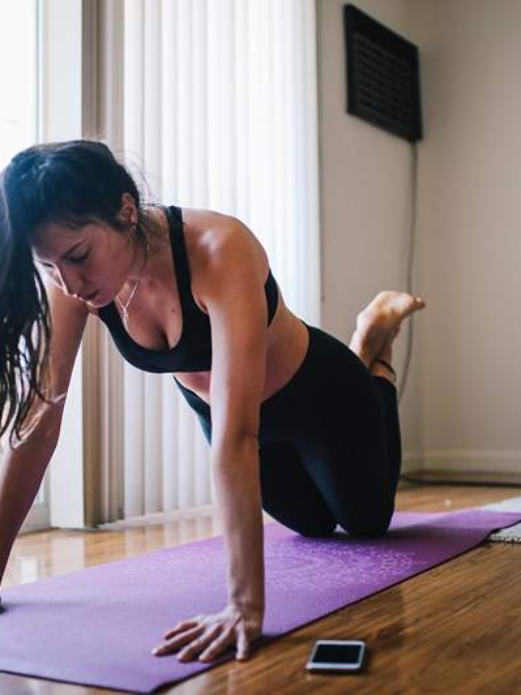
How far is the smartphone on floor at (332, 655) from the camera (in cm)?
123.6
